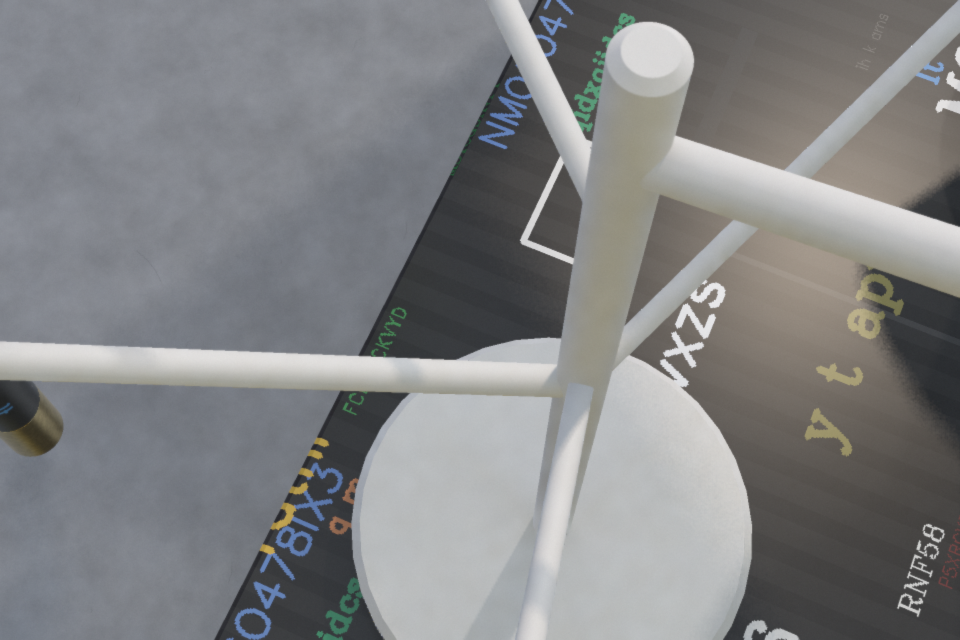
the spot at pixel (234, 360) or the spot at pixel (441, 443) nearer camera = spot at pixel (234, 360)
depth order the spot at pixel (0, 329) vs the spot at pixel (561, 565) - farther = spot at pixel (0, 329)
camera depth of the spot at pixel (77, 431) (centimeters) = 131.6
depth of the spot at pixel (781, 200) (centimeters) = 21.2
depth reading for the spot at pixel (748, 278) (centimeters) = 51.1
measured distance the spot at pixel (0, 329) to the spot at pixel (77, 431) (centimeters) = 13.6
